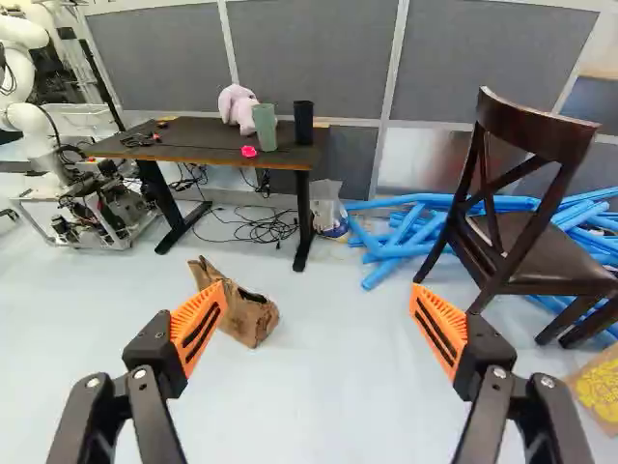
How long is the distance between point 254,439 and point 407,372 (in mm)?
612

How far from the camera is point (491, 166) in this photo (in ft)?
4.648

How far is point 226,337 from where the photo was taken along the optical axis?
40.92 inches

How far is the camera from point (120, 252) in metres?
1.455

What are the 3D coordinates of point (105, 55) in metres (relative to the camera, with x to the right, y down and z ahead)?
(-1.241, -1.093, 1.281)

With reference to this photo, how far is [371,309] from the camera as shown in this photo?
1148 millimetres

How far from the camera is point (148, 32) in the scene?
118.8 centimetres

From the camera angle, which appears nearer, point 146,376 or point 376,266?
point 146,376

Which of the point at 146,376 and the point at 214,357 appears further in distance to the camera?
the point at 214,357

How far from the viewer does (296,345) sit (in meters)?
1.013

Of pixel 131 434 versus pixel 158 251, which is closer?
pixel 131 434

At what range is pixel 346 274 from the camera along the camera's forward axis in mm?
1329

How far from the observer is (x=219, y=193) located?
1.839m

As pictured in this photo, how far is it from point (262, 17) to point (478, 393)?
157.2 centimetres

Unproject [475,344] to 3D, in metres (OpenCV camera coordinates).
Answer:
(0.079, 0.051, 0.115)

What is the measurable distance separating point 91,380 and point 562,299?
162.8 cm

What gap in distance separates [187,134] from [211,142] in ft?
0.650

